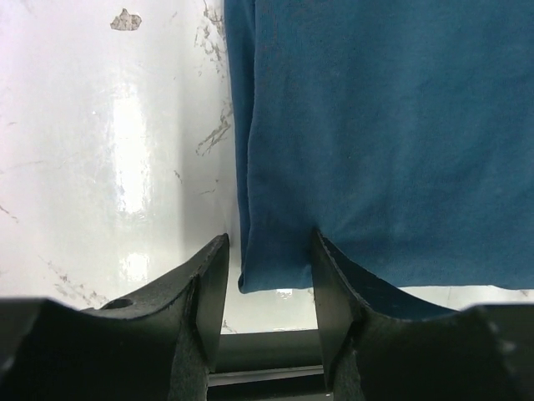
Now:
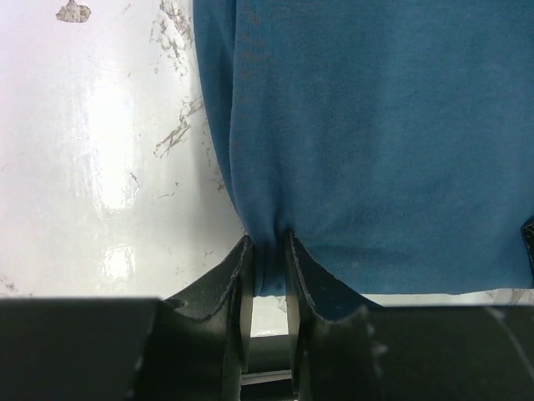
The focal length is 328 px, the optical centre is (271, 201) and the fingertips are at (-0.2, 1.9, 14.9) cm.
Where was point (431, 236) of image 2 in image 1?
[462, 226]
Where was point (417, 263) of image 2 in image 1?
[447, 255]
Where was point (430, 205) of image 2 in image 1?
[460, 194]
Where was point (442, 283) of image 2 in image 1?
[478, 276]
